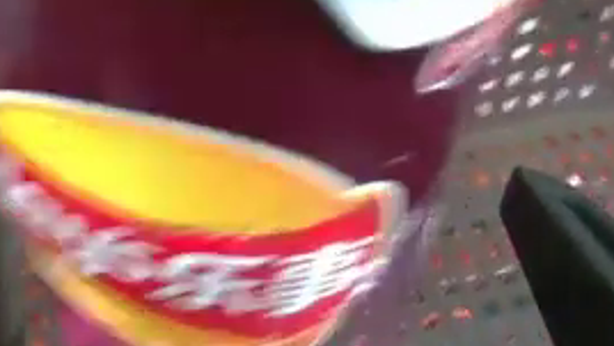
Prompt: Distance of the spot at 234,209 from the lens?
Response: The depth is 3.5 in.

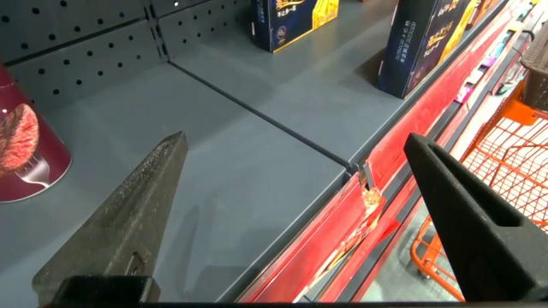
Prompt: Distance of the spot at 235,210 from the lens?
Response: The depth is 8.5 in.

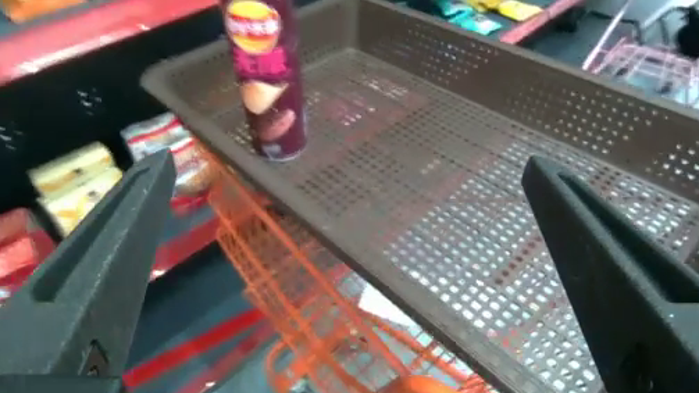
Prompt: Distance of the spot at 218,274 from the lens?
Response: The depth is 48.7 in.

